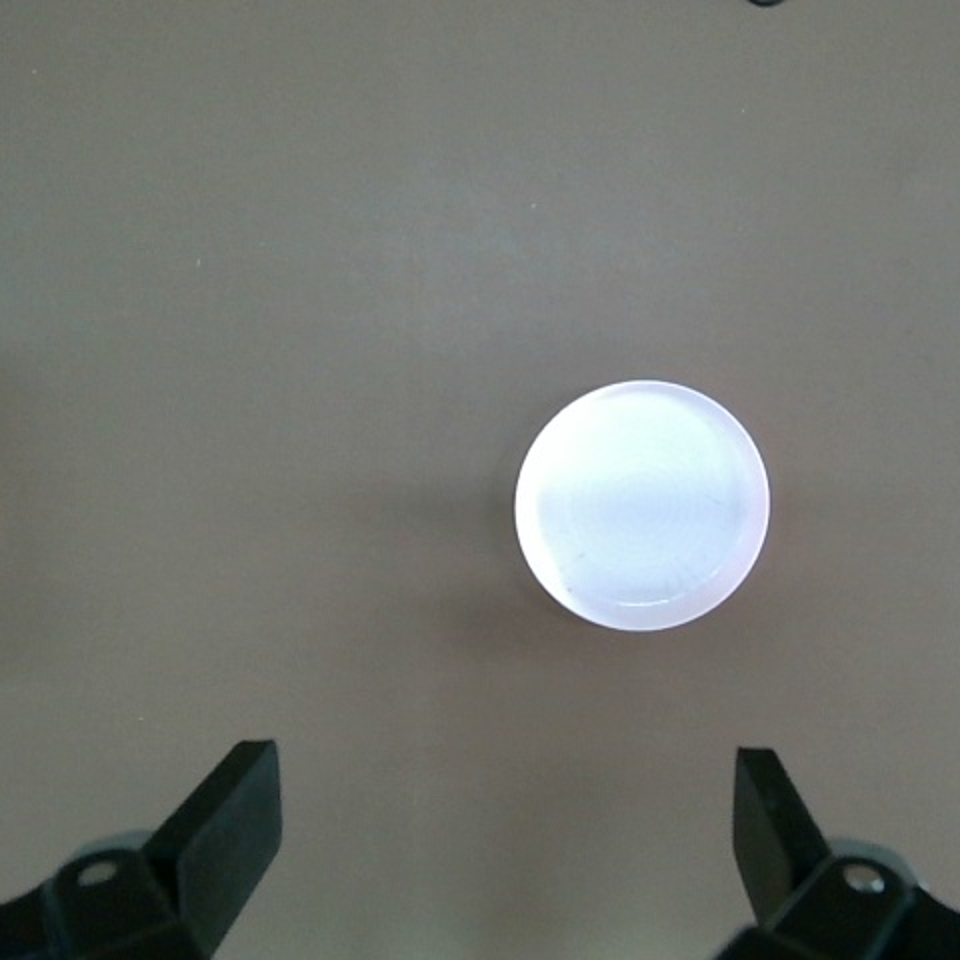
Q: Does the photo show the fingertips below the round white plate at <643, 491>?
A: yes
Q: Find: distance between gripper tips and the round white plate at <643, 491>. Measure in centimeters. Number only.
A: 41.8
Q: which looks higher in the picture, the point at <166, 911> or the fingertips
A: the fingertips
